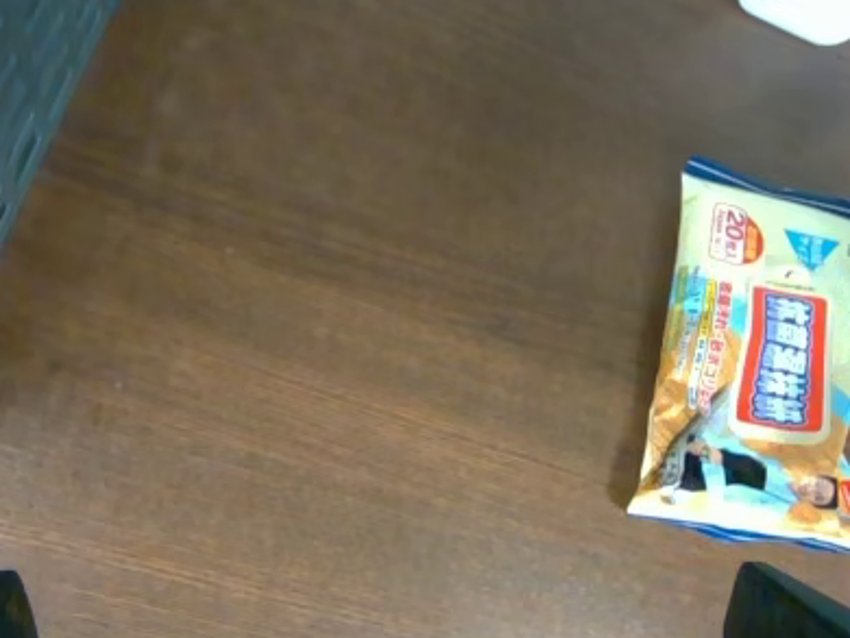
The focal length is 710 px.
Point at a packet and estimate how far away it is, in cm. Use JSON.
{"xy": [748, 477], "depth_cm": 38.0}
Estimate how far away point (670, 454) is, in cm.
39.4
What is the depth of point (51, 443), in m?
0.344
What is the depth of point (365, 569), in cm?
36.3
